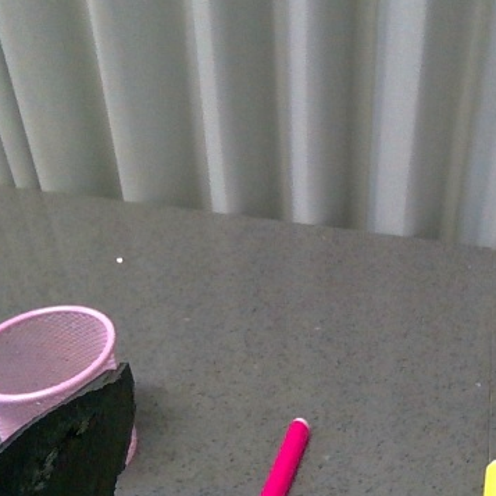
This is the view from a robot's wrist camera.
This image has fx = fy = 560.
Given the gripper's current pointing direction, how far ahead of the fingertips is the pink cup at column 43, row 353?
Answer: Around 0.228 m to go.
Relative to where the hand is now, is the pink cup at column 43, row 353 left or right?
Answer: I'd say left.
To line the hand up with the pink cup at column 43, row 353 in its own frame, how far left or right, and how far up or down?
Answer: Move 0.198 m to the left and 0.174 m down.
